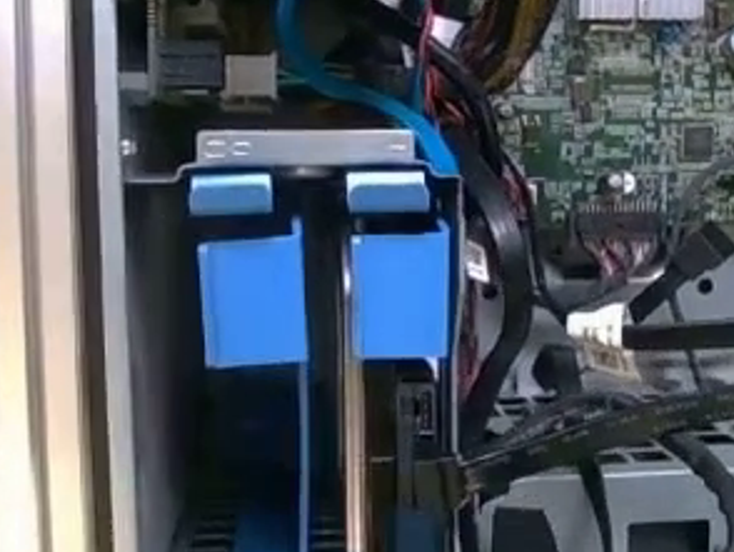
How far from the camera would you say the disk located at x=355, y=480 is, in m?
roughly 0.218 m

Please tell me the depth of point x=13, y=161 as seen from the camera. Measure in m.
roughly 0.346 m

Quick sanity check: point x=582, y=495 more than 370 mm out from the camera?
no

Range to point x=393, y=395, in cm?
roughly 21.4 cm

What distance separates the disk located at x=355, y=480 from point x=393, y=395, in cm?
roughly 2.1 cm

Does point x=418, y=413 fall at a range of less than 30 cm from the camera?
yes

